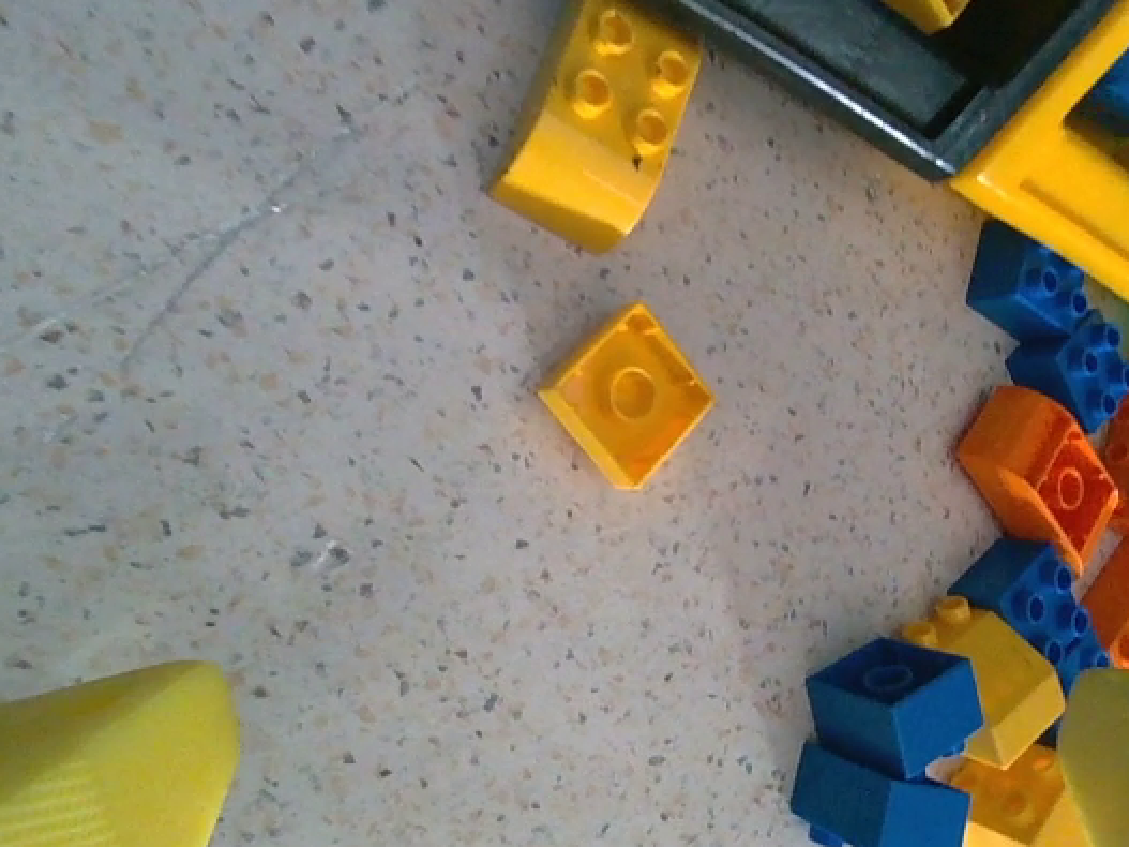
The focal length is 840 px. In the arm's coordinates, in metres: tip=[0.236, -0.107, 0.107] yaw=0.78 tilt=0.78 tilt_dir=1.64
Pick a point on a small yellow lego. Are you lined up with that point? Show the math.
Small yellow lego: pixel (628, 393)
Where the gripper would land if lowered vertically: (398, 600)
Offset right in the picture ≈ 0.048 m
Offset up in the picture ≈ 0.046 m
Picture right, in the arm's axes = (cos(yaw), sin(yaw)) = (cos(0.78), sin(0.78)) = (0.711, 0.703)
Picture up, in the arm's axes = (-sin(yaw), cos(yaw)) = (-0.703, 0.711)
Move = offset right * picture right + offset up * picture up = 0.048 * (0.711, 0.703) + 0.046 * (-0.703, 0.711) = (0.002, 0.066) m
Goal = tip + move = (0.236, -0.107) + (0.002, 0.066) = (0.238, -0.041) m
Length of the move = sqrt(0.002^2 + 0.066^2) = 0.066 m
Lined up (within 0.02 m)? 0.066 >= 0.02, so no
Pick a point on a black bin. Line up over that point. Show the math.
Black bin: pixel (806, 50)
Where the gripper would land if lowered vertically: (398, 600)
Offset right in the picture ≈ 0.084 m
Offset up in the picture ≈ 0.128 m
Picture right, in the arm's axes = (cos(yaw), sin(yaw)) = (cos(0.78), sin(0.78)) = (0.711, 0.703)
Picture up, in the arm's axes = (-sin(yaw), cos(yaw)) = (-0.703, 0.711)
Move = offset right * picture right + offset up * picture up = 0.084 * (0.711, 0.703) + 0.128 * (-0.703, 0.711) = (-0.030, 0.150) m
Goal = tip + move = (0.236, -0.107) + (-0.030, 0.150) = (0.206, 0.043) m
Length of the move = sqrt((-0.030)^2 + 0.150^2) = 0.153 m
Already lined up (within 0.02 m)? 0.153 >= 0.02, so no
